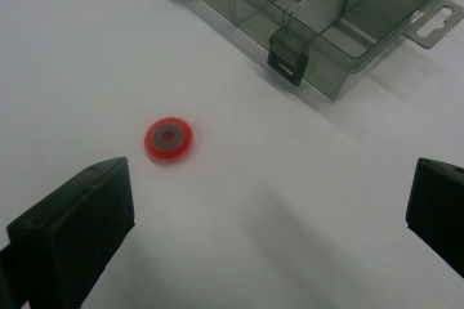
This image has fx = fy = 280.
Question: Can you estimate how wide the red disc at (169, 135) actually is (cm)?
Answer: 2.9 centimeters

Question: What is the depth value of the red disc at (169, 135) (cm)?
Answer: 16.8 centimeters

